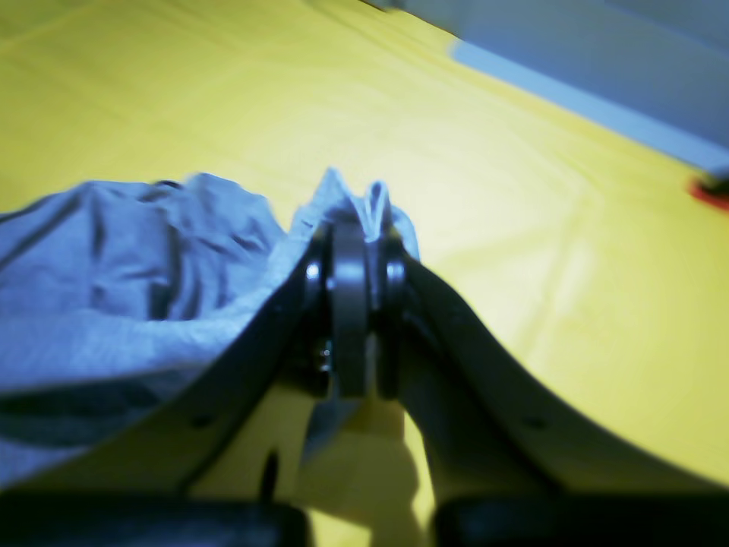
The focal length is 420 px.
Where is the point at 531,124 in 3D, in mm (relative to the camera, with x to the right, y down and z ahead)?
(207, -184, 516)

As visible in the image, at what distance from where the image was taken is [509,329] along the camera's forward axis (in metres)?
0.37

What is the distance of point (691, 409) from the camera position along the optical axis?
1.136 feet

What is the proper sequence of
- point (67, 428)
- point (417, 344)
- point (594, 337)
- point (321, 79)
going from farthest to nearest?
point (321, 79)
point (594, 337)
point (67, 428)
point (417, 344)

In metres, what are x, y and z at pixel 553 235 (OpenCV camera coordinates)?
(0.195, -0.039, 0.429)

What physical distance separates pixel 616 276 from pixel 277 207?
13.43 inches

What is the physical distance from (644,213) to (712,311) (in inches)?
4.79

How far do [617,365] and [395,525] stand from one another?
0.760ft

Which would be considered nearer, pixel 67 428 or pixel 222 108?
pixel 67 428

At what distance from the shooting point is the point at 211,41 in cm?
53.7

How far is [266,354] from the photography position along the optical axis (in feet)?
0.24

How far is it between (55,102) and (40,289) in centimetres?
25.1

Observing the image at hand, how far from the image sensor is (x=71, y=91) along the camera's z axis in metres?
0.47

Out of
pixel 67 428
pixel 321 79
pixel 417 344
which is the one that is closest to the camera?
pixel 417 344

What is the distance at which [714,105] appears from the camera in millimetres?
491

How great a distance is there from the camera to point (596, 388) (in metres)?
0.35

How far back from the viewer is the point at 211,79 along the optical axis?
1.636 ft

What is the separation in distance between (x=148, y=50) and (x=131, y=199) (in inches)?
10.37

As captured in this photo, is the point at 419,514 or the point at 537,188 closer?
the point at 419,514

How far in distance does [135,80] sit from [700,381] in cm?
65.8

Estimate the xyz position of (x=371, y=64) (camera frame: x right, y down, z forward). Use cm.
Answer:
(1.0, -27.3, 54.6)

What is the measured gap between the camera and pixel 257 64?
0.52 m

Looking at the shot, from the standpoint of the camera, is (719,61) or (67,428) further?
(719,61)
